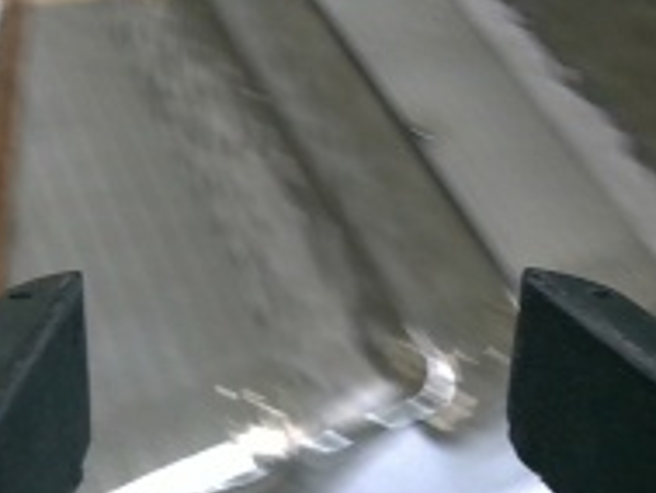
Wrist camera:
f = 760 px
How far would I have to move to get from pixel 376,466 to pixel 494,286 in a straight line? Give it in cm. Answer in JSON. Answer: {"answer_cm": 8}
How far off is pixel 446,8 from whoever took this picture? Give it in cm. Answer in JSON. Answer: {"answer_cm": 41}
Pixel 282,12 is how far from the camera? Give it in cm. Answer in JSON. Answer: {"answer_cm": 28}
Identify the one closer to the camera: pixel 446,279 or pixel 640,400. Answer in JSON. Answer: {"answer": "pixel 640,400"}
Find the real distance, not the image one, between pixel 640,400 and pixel 282,12. Give it in cm. Answer in JSON. Answer: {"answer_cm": 23}
which one closer to camera, pixel 376,466 or pixel 494,286? Answer in JSON. Answer: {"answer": "pixel 494,286"}
Tell me how far it is between pixel 446,8 and pixel 446,279. Give it in cm. Answer in JSON. Answer: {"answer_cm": 22}
I need to know if pixel 321,102 is closer than 52 centimetres to the camera. Answer in JSON. Answer: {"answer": true}
